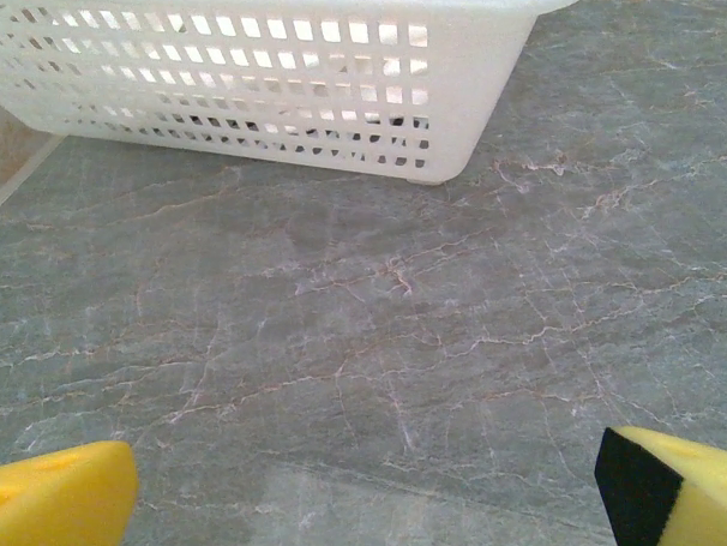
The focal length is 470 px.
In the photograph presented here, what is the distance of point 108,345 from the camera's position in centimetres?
19.6

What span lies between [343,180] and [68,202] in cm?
15.2

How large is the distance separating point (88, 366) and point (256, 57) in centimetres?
14.1

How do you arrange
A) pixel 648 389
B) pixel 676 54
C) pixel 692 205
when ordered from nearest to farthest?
pixel 648 389 < pixel 692 205 < pixel 676 54

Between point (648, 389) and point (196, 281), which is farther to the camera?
point (196, 281)

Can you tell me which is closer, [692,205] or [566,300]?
[566,300]

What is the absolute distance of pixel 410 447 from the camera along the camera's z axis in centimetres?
16.2

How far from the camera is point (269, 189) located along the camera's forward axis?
0.826 feet

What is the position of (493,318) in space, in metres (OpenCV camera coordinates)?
(0.053, 0.019, 0.193)

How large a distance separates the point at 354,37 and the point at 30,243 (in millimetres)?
195

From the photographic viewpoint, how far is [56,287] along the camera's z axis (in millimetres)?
218

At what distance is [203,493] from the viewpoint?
15.6cm

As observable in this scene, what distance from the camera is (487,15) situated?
0.143 m

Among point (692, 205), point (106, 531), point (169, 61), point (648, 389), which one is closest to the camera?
point (106, 531)

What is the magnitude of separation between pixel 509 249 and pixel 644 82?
0.571 feet

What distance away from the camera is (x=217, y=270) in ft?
0.716

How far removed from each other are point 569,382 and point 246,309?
0.132 metres

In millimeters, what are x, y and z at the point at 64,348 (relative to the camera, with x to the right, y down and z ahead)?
(-126, 32, 196)

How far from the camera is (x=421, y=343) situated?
18.8 centimetres

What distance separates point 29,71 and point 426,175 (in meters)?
0.201

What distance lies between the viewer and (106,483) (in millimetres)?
84

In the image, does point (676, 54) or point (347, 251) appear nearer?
point (347, 251)

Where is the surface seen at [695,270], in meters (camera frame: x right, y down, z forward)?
(0.142, -0.001, 0.202)
